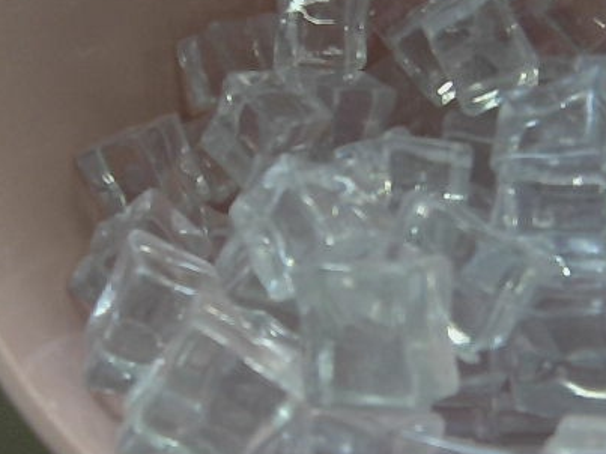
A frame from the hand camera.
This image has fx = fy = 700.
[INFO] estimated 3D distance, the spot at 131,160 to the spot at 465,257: 8 centimeters
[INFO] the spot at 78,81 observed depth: 16 centimeters
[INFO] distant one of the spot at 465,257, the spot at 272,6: the spot at 272,6
